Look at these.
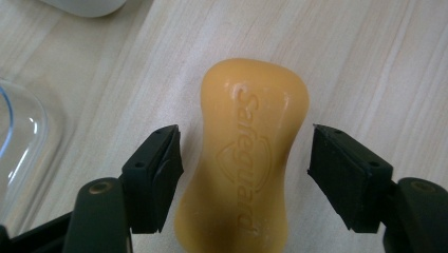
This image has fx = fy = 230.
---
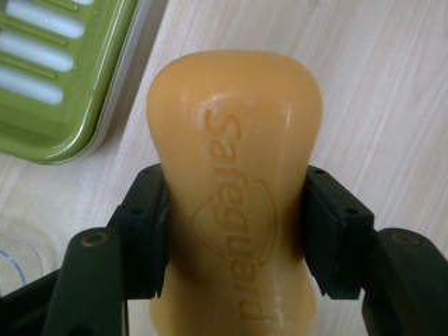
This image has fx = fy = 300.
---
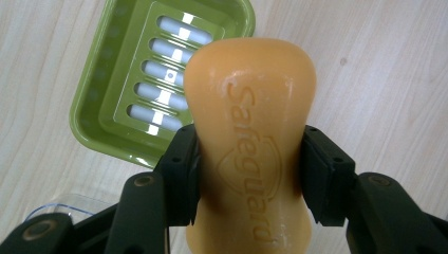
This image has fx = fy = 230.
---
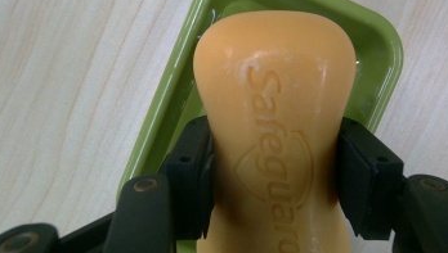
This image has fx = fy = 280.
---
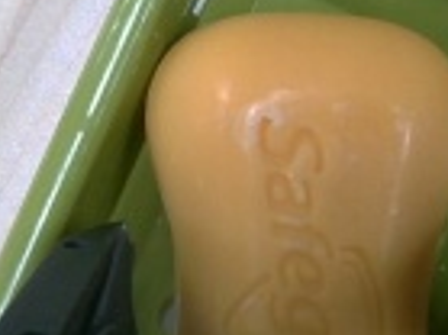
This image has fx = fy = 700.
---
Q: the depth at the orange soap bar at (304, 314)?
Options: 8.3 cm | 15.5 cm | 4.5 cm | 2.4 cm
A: 8.3 cm
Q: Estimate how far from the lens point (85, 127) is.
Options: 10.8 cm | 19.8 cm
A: 10.8 cm
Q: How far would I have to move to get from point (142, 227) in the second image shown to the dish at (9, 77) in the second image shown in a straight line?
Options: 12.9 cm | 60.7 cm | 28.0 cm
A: 12.9 cm
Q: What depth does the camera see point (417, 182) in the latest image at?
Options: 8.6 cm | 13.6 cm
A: 8.6 cm
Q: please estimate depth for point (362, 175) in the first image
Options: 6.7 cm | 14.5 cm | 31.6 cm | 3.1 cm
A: 6.7 cm
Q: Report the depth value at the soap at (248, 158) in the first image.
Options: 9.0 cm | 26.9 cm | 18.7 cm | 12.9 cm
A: 9.0 cm
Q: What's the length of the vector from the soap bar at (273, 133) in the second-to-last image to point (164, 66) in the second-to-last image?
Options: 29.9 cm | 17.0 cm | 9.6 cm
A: 9.6 cm
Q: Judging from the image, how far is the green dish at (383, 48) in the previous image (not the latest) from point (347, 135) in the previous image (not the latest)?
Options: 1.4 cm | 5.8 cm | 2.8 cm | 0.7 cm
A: 5.8 cm
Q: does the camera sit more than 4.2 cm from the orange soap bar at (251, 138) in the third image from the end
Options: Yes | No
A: Yes
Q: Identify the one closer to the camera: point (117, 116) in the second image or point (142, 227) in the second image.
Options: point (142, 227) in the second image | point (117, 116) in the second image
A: point (142, 227) in the second image
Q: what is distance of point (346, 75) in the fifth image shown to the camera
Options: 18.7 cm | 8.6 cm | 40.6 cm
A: 8.6 cm
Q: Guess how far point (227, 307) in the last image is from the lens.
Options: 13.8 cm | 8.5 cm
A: 8.5 cm
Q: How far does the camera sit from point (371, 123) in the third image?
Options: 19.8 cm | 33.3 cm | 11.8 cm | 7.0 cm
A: 19.8 cm
